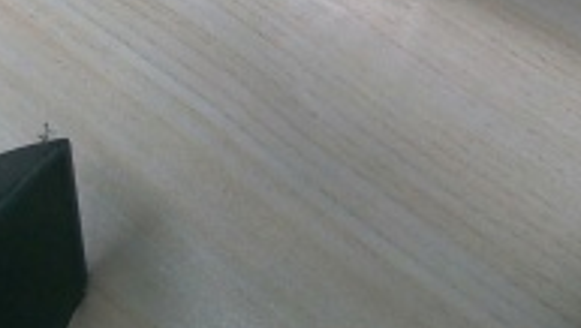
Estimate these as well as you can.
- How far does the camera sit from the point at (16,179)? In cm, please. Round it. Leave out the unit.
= 7
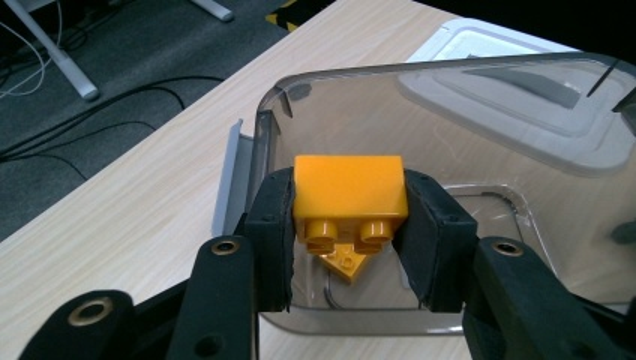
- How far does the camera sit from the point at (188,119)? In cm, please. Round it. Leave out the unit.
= 40
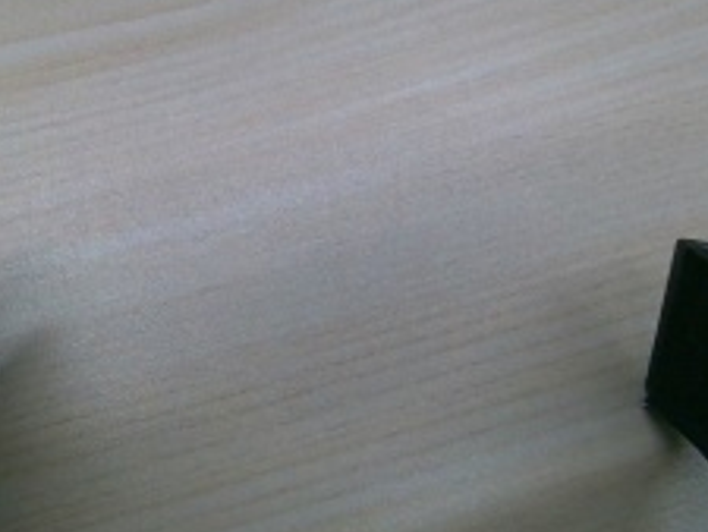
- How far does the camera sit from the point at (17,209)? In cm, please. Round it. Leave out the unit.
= 10
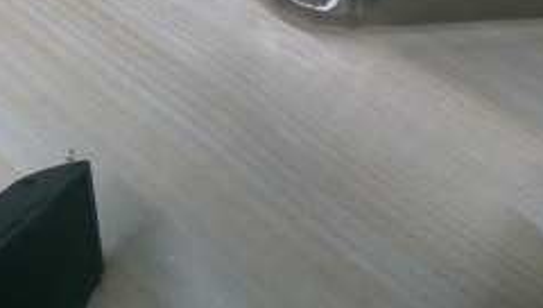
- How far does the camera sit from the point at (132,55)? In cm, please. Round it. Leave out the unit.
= 12
